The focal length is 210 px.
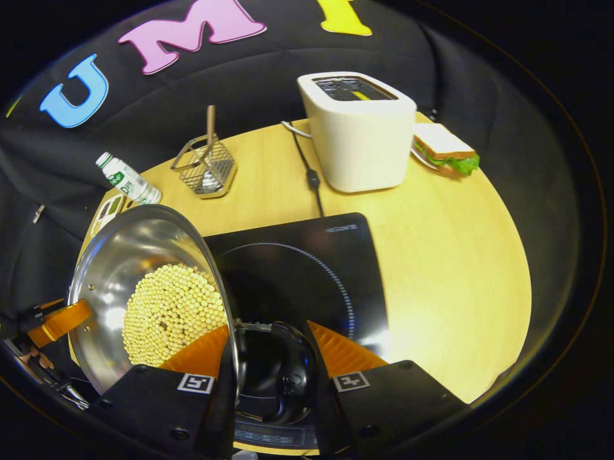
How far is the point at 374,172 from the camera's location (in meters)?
0.274

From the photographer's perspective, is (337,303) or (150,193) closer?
(337,303)

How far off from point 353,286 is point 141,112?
29.94 inches

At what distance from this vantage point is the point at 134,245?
0.564 ft

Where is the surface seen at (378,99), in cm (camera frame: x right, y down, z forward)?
(9.6, -17.8, 19.5)

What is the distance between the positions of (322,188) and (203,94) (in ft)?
1.668

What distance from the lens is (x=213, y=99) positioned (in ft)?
1.519

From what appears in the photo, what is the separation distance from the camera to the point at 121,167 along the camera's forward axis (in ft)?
0.959

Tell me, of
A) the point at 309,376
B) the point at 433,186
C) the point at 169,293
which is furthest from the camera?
the point at 433,186

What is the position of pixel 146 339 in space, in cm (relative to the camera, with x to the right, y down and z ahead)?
(-17.1, 14.1, 14.6)

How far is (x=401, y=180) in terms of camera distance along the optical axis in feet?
0.981

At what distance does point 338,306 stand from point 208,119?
411mm

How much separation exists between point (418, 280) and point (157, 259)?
0.320 metres

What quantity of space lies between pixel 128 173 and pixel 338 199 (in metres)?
0.446

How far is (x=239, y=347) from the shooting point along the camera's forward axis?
0.090m

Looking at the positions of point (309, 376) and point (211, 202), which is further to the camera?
point (211, 202)

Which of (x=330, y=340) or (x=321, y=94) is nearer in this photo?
(x=330, y=340)

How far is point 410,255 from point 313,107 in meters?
0.252

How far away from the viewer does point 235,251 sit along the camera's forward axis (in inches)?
9.60

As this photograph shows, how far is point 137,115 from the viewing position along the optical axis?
38.7 cm

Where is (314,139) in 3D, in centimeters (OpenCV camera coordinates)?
(2.0, -17.9, 33.1)

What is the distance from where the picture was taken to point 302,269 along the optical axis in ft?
0.716

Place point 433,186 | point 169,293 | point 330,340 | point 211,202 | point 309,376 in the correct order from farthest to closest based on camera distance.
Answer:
1. point 211,202
2. point 433,186
3. point 169,293
4. point 330,340
5. point 309,376
